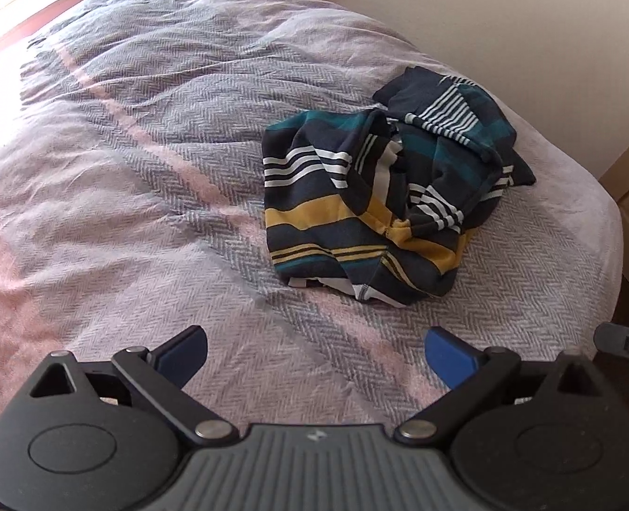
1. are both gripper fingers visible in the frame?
Yes, both fingers are visible near the bottom.
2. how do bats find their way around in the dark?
Most bats use echolocation, making calls and listening for the echoes.
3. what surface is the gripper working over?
A bed with a grey and pink cover
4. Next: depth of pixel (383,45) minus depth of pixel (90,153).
13.1 cm
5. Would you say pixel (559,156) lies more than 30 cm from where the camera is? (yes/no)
Yes
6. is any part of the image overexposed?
Yes, the left edge near the top is blown out by bright light.
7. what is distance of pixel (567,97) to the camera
98.5 cm
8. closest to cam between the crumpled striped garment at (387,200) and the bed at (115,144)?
The crumpled striped garment
